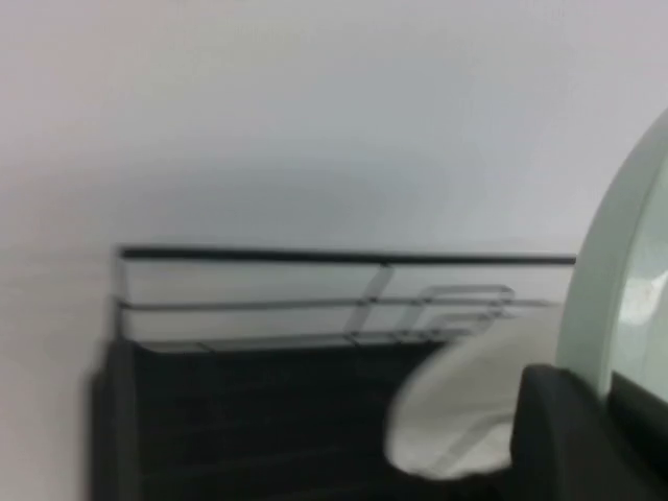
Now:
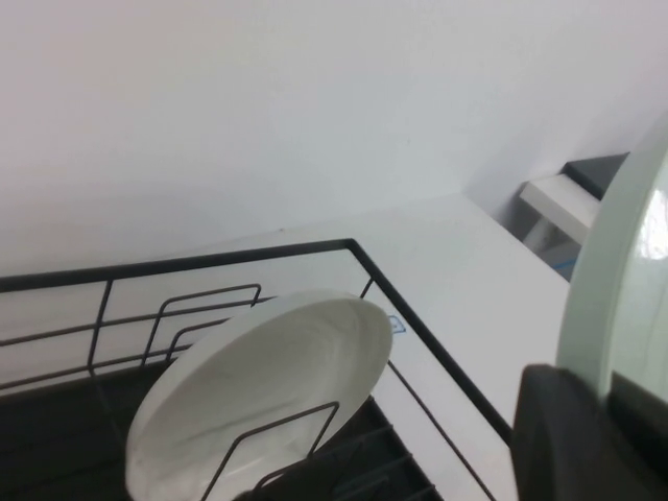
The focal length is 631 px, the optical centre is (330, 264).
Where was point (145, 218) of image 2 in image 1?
[371, 212]
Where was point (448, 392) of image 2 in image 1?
hidden
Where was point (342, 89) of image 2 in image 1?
[577, 107]
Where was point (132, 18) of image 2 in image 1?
[408, 32]
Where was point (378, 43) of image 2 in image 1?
[622, 65]
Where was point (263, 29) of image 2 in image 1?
[517, 47]
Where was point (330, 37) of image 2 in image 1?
[577, 56]
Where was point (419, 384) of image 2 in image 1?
hidden
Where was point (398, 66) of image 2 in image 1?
[637, 88]
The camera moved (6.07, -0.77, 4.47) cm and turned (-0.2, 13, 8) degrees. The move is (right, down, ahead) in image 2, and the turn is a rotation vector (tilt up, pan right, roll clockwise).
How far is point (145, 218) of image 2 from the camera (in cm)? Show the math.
Match in image 1: (371, 212)
Lens distortion: small
Corrected for the turn = (371, 212) rotated by (0.2, -13, -8) degrees = (219, 214)
Disparity in x = 219 - 145 = 74 px
Pixels from centre = 219 - 330 = -111 px
Depth = (focal length · move right - pixels from centre · move ahead) / disparity = (631 · 6.07 - (-111) · 4.47) / 74 = (3830.17 - (-496.17)) / 74 = 4326.34 / 74 = 58.5 cm
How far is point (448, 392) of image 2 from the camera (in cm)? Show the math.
Match in image 1: hidden, so can't triangulate
Depth by eye ≈ 70.2 cm
